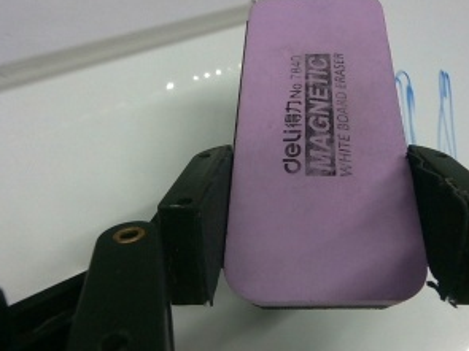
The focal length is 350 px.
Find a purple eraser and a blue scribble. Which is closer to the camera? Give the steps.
Purple eraser: pixel (325, 245), depth ≈ 8.0 cm
Blue scribble: pixel (445, 111), depth ≈ 22.1 cm
Compare the depths: 8.0 < 22.1
Answer: purple eraser
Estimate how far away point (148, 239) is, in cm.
6.3
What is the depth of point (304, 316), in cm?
13.8
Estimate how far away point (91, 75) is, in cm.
18.1
